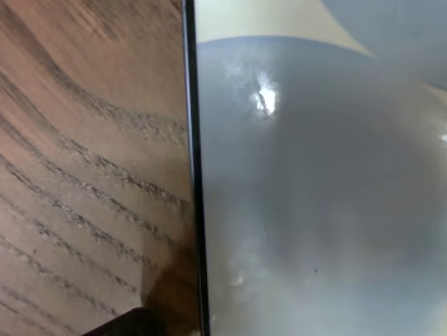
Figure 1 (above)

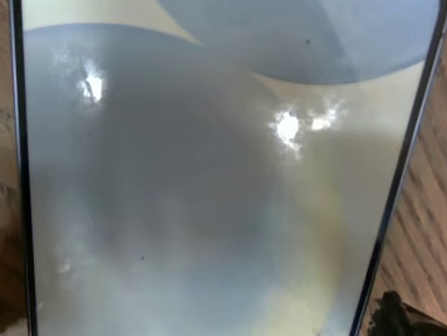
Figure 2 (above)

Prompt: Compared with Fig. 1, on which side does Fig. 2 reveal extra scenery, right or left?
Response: Right

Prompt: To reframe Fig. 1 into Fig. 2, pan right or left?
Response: Right

